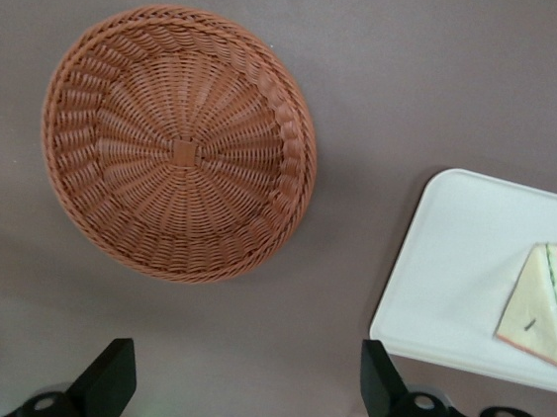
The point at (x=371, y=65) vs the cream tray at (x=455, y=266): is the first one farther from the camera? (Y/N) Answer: N.
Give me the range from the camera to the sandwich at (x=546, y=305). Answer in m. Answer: I'd say 0.498 metres.
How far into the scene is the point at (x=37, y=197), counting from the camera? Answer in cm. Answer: Depth: 48.9 centimetres.
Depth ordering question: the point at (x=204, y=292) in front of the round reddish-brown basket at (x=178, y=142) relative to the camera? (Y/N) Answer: N.
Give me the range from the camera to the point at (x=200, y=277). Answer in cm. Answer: It's 44.9 centimetres away.
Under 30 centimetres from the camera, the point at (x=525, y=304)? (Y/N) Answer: N.
